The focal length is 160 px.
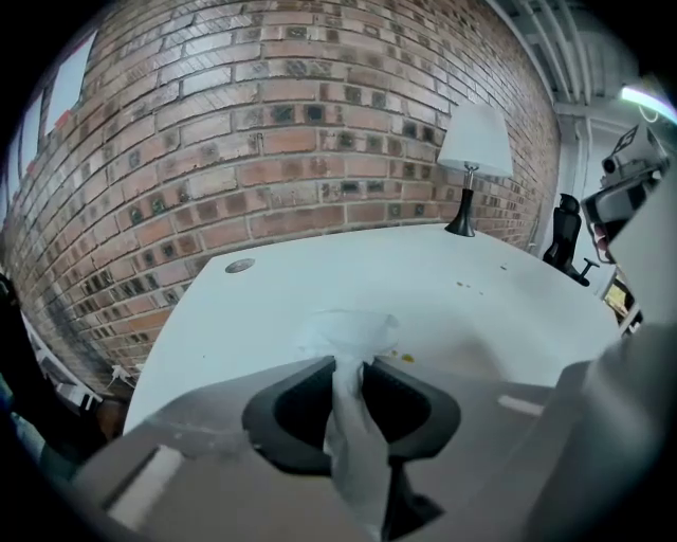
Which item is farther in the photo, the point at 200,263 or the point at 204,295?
the point at 200,263

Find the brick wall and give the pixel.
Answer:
[266, 128]

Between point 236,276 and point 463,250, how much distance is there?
45.8cm

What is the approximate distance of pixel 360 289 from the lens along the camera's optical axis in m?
0.204

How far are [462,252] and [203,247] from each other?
1.940 ft

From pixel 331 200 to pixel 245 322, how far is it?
328mm

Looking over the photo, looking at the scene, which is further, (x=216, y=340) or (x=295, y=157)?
(x=295, y=157)

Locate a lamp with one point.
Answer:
(473,149)

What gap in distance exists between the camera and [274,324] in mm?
157

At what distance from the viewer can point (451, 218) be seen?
536 millimetres

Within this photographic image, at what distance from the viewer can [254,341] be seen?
0.139 meters

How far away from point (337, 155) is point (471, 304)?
39.0 centimetres

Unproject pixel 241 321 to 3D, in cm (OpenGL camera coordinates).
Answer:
(-11.3, -5.1, -16.0)

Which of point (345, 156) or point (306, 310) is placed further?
point (345, 156)

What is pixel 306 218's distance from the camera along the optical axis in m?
0.372

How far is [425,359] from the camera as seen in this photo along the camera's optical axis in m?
0.116

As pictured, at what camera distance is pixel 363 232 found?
1.356ft

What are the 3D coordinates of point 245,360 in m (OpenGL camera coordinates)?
(-0.086, -0.076, -0.121)

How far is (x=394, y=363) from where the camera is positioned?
0.091 m
